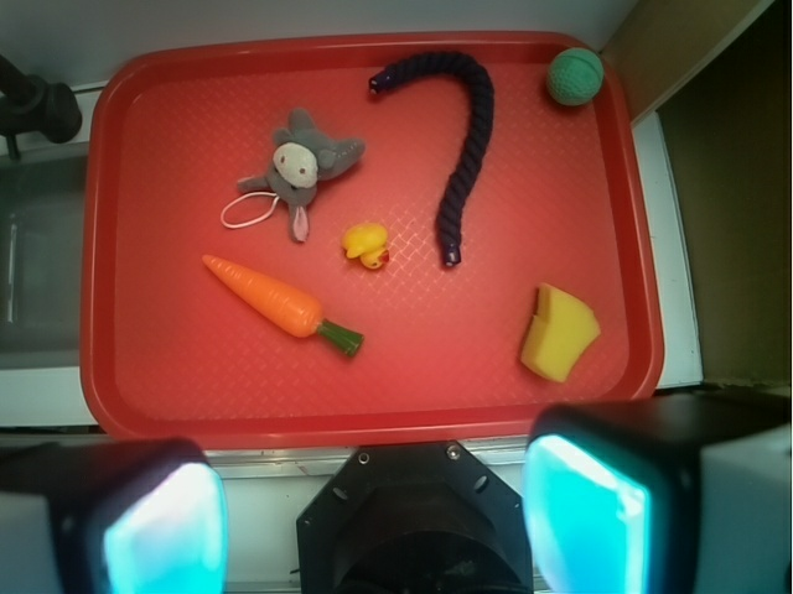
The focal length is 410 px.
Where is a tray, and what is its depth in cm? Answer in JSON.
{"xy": [373, 396], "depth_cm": 27.8}
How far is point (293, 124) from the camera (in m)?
0.270
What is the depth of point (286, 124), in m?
0.296
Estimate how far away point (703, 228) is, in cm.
27.0
